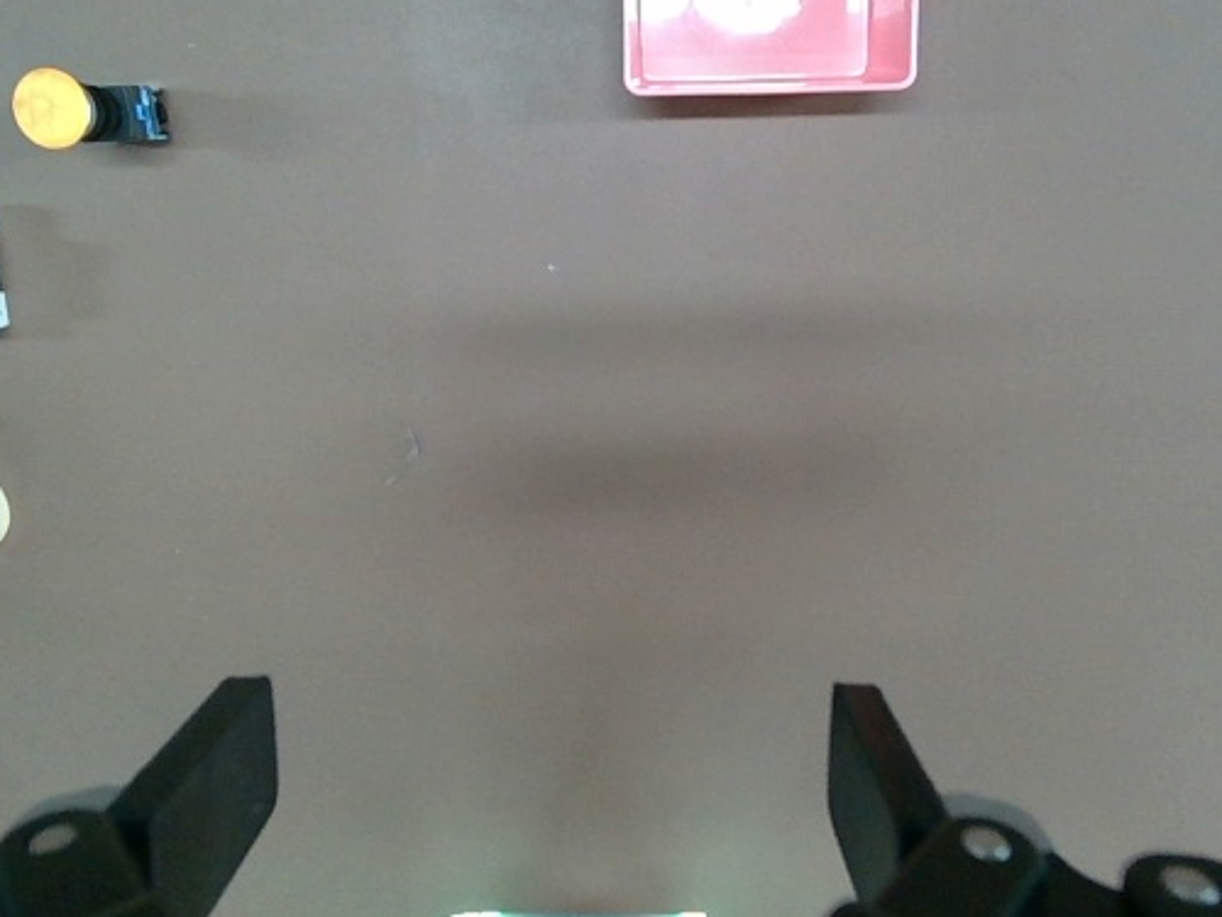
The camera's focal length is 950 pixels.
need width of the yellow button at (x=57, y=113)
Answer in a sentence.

Side to side, the width of the yellow button at (x=57, y=113) is about 0.040 m.

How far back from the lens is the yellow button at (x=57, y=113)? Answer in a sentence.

Looking through the camera, the yellow button at (x=57, y=113) is about 0.466 m away.

